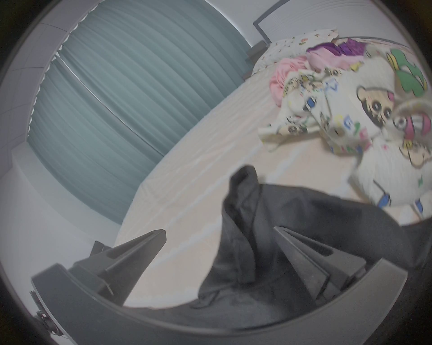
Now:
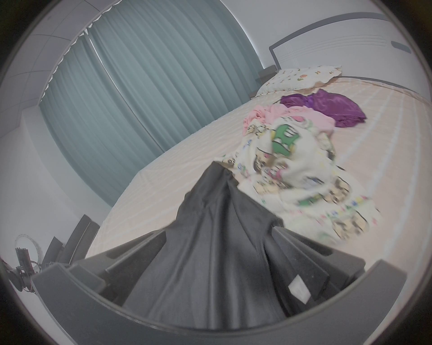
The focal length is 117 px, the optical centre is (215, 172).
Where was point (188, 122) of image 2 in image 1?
[183, 119]
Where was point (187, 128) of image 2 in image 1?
[184, 126]
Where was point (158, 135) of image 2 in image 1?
[153, 140]
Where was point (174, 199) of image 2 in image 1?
[197, 219]
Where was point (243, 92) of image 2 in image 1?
[236, 75]
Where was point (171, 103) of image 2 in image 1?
[160, 102]
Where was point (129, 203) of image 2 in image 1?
[133, 226]
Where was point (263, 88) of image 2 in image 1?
[259, 63]
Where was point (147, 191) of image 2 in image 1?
[152, 207]
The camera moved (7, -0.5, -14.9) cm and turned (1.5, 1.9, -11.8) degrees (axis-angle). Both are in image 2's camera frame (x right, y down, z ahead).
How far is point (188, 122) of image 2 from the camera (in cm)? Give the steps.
In image 1: (183, 119)
Lens distortion: small
Corrected for the turn = (183, 119) rotated by (-1.5, -1.9, 11.8) degrees = (190, 116)
Shift in y = 116 - 122 = -6 px, too small to triangulate
Estimated depth ≈ 136.2 cm
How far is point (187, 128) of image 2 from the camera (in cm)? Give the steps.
In image 1: (184, 126)
Lens distortion: small
Corrected for the turn = (184, 126) rotated by (-1.5, -1.9, 11.8) degrees = (190, 123)
Shift in y = 123 - 128 = -5 px, too small to triangulate
Estimated depth ≈ 139.3 cm
